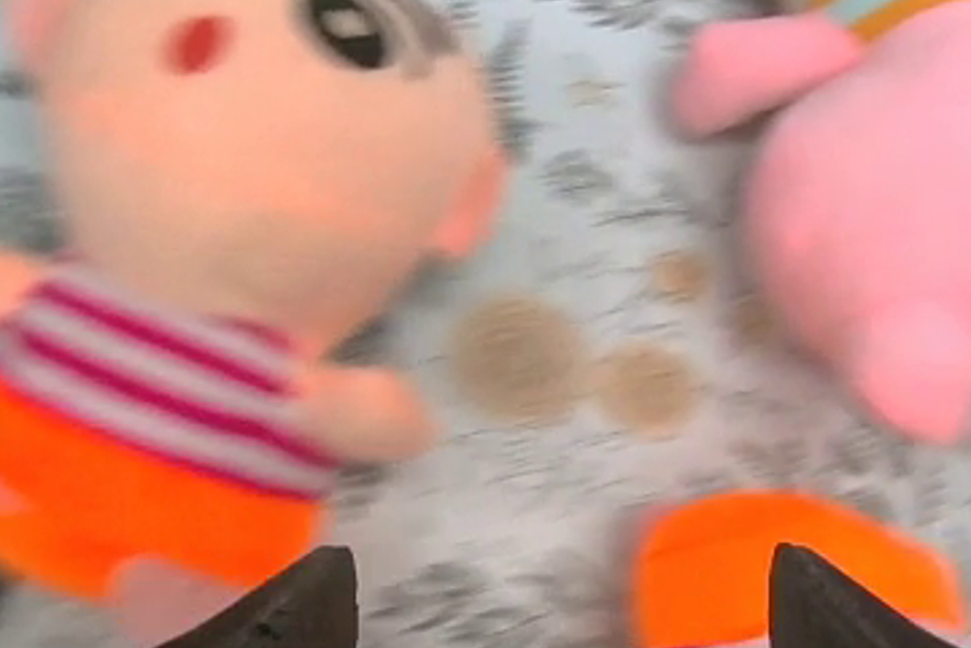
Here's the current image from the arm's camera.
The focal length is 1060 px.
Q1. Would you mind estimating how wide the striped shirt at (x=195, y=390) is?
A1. 3.0 centimeters

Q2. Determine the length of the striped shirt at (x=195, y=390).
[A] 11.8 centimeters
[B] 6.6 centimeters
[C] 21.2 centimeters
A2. [B] 6.6 centimeters

